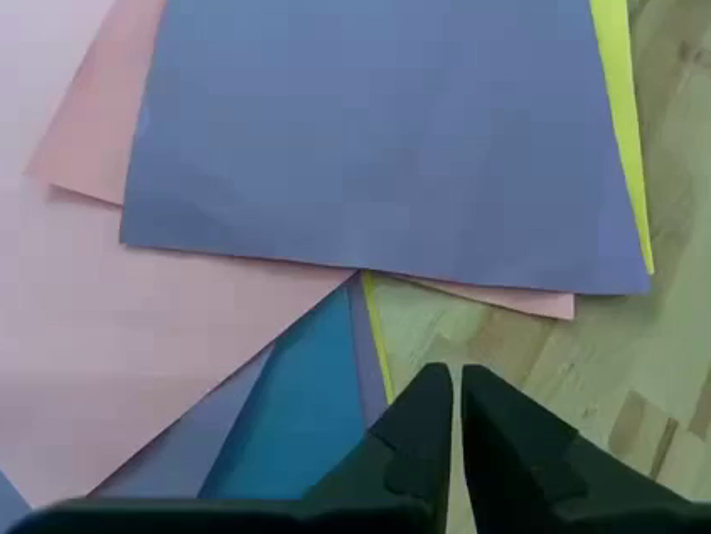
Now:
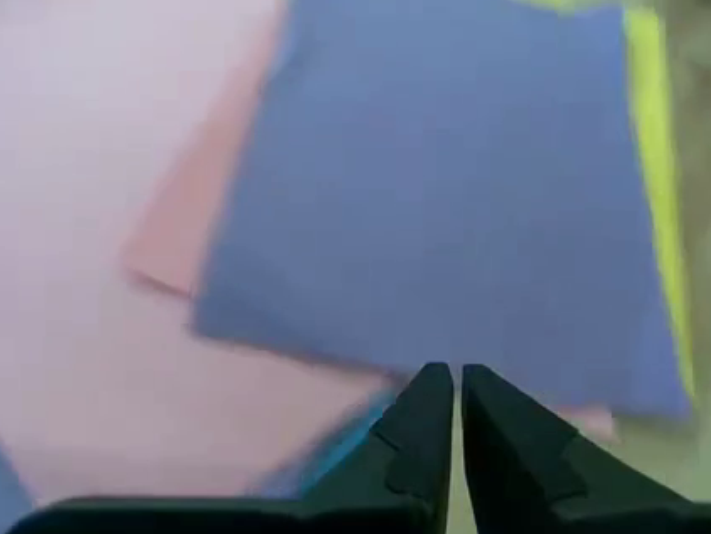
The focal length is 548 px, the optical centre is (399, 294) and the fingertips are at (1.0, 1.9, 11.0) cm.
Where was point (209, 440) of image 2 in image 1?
[154, 352]
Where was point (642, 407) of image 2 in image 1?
[603, 291]
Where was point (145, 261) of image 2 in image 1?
[60, 174]
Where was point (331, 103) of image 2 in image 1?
out of view
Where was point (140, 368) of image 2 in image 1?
[68, 284]
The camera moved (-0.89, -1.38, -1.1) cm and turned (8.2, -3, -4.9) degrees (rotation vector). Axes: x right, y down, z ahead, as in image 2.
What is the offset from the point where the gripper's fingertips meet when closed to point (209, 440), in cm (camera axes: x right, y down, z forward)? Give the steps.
Same point in image 1: (154, 352)
Lens distortion: small
Without the rotation = (154, 352) rotated by (-8.2, 3, 4.9) degrees = (175, 411)
Shift in x = 175 - 209 = -34 px
Pixels from centre = 175 - 399 = -224 px
Depth = (focal length * move right - pixels from centre * move ahead) / shift = (548 * (-0.89) - (-224) * (-1.1)) / (-34) = (-487.72 - 246.4) / (-34) = -734.12 / (-34) = 21.6 cm
Right of the camera = (x - centre x) * depth / focal length = (209 - 399) * 21.6 / 548 = -7.5 cm
Down from the camera = (y - centre y) * depth / focal length = (440 - 294) * 21.6 / 548 = 5.8 cm
From the fingertips = (right, down, depth) - fingertips = (-7.5, 5.8, 21.6) - (1.0, 1.9, 11.0) = (-8.5, 3.9, 10.6) cm
Between the fingers? no
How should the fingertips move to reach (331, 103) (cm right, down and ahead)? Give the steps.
Same point in image 1: out of view, so can't triangulate
Depth ~ 31.1 cm
Right of the camera = (x - centre x) * depth / focal length = (331 - 399) * 31.1 / 548 = -3.9 cm
Down from the camera = (y - centre y) * depth / focal length = (103 - 294) * 31.1 / 548 = -10.8 cm
From the fingertips = (right, down, depth) - fingertips = (-3.9, -10.8, 31.1) - (1.0, 1.9, 11.0) = (-4.9, -12.7, 20.1) cm
Between the fingers? no
